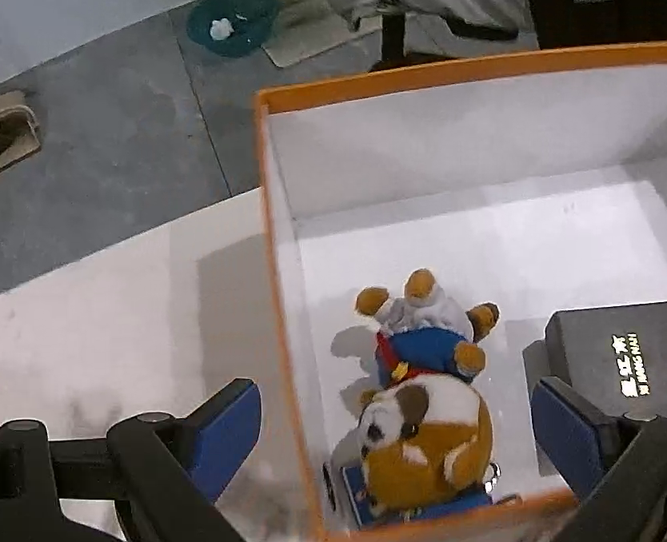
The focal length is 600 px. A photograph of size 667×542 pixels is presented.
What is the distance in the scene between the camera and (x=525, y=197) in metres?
0.330

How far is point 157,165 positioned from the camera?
119.9 centimetres

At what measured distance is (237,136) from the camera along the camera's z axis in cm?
121.6

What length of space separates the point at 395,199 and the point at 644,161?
15.7 centimetres

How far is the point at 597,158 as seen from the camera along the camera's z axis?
0.323 meters

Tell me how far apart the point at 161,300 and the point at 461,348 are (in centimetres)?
17.8

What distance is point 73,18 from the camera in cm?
137.9

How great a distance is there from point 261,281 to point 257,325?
26mm

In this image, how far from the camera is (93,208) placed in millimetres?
1173

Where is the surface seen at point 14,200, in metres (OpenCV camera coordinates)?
(-0.738, -0.154, 1.231)

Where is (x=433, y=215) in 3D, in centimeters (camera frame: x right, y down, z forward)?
(5.6, -3.1, 33.1)

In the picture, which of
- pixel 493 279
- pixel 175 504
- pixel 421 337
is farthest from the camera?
pixel 493 279

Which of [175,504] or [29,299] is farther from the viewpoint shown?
[29,299]

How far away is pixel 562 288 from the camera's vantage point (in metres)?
0.303

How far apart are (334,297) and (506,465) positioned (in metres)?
0.124

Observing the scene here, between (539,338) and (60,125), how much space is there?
1.342 m

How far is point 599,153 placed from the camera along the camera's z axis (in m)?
0.317

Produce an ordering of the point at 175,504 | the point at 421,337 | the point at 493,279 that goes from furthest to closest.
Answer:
the point at 493,279 > the point at 421,337 > the point at 175,504

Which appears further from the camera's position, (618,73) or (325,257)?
(325,257)

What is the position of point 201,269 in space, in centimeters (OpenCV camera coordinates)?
(-7.6, 0.0, 33.8)

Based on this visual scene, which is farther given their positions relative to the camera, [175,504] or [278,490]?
[278,490]

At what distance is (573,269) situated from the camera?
1.008ft

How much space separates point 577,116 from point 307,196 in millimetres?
153
